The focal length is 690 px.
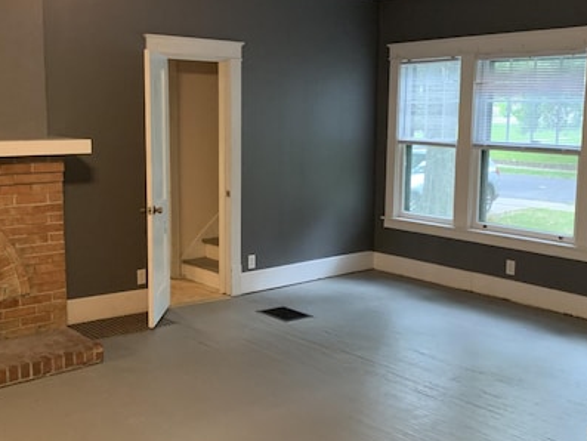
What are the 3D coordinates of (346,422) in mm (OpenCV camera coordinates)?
(265, 1012, 3476)

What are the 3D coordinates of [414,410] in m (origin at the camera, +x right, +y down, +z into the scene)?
(0.63, 0.99, 3.63)

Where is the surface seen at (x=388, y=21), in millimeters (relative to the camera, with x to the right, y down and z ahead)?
(891, -1879, 6576)

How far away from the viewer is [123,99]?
5.00m

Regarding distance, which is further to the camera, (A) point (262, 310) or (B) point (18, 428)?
(A) point (262, 310)

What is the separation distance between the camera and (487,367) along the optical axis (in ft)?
14.1

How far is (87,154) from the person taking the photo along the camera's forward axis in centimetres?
481

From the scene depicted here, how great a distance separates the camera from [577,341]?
4.82m

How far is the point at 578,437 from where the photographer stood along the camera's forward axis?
11.1 ft

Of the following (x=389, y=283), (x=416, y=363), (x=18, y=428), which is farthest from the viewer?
(x=389, y=283)

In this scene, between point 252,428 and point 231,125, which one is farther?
point 231,125

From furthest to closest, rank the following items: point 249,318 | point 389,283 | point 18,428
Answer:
point 389,283 > point 249,318 > point 18,428

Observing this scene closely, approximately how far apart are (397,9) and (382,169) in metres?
1.50

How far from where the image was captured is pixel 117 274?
5099mm

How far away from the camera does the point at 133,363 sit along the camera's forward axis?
4205mm

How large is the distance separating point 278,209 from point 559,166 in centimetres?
232

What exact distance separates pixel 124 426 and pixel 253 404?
2.25 ft

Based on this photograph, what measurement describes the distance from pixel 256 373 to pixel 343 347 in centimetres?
75

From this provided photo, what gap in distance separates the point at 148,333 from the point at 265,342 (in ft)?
2.71

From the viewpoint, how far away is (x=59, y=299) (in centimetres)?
452

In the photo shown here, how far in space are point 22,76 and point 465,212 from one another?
3.76m

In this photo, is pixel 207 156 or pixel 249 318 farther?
pixel 207 156

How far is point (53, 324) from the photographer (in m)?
4.51
